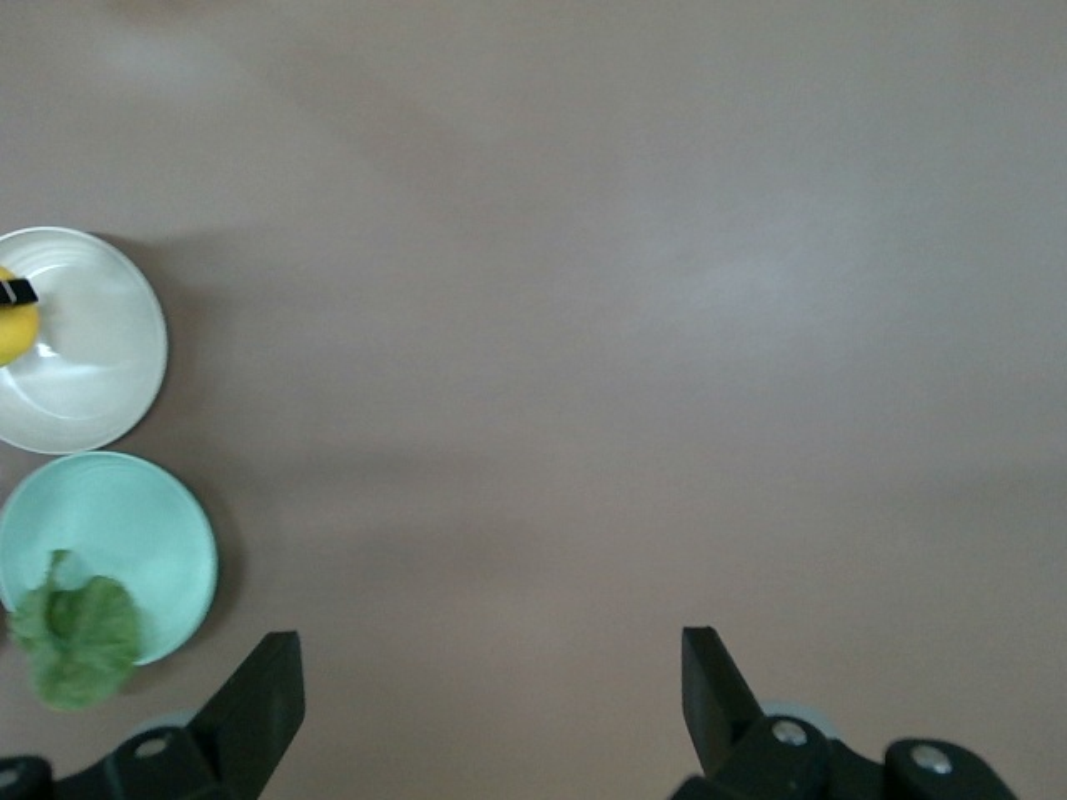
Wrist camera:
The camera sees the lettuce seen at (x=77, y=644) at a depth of 0.56 m.
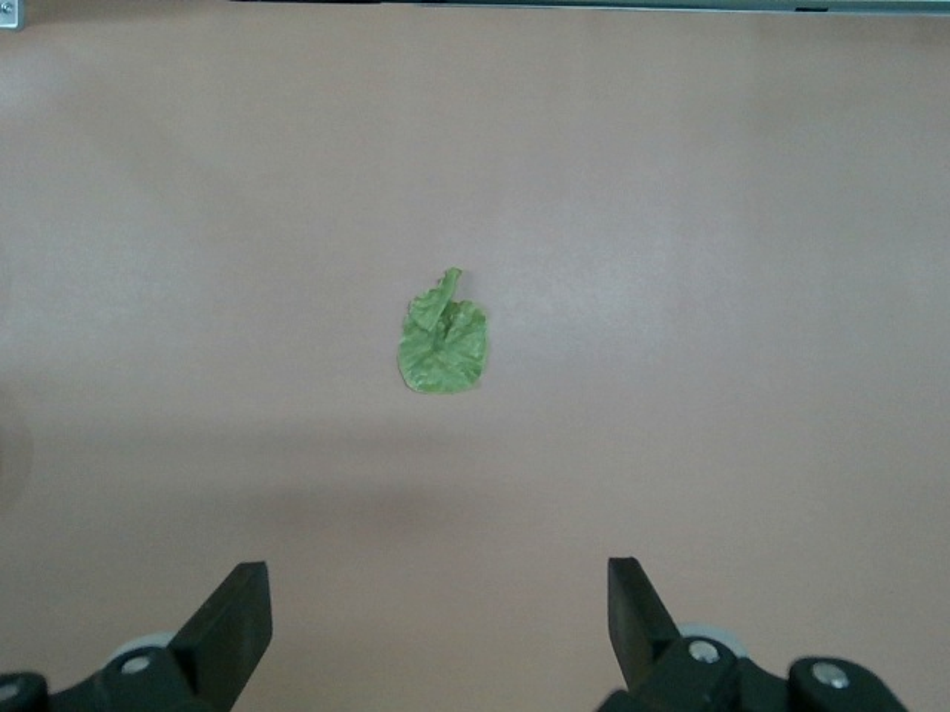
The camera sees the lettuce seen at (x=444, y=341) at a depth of 0.65 m.
